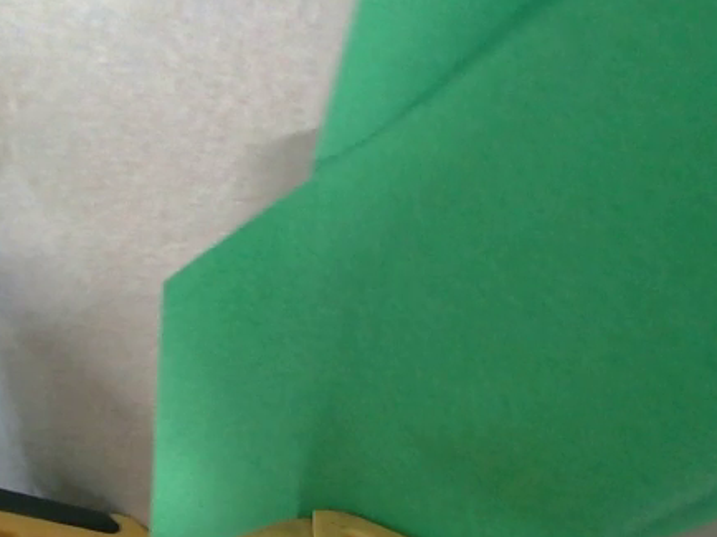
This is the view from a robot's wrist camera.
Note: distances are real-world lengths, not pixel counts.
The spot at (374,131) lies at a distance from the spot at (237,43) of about 2.3 centimetres.
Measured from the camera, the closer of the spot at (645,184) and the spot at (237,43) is the spot at (645,184).
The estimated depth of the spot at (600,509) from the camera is 6.6 centimetres.
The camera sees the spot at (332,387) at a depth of 7.8 centimetres.
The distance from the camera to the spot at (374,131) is 6.9 centimetres.
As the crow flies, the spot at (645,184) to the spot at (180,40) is 5.8 centimetres.
